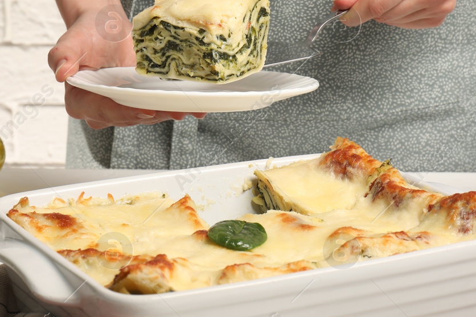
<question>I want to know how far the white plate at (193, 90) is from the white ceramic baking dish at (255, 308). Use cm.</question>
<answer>20.8 cm</answer>
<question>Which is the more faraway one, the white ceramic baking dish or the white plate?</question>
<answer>The white plate</answer>
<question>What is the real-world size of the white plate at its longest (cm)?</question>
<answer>17.9 cm</answer>
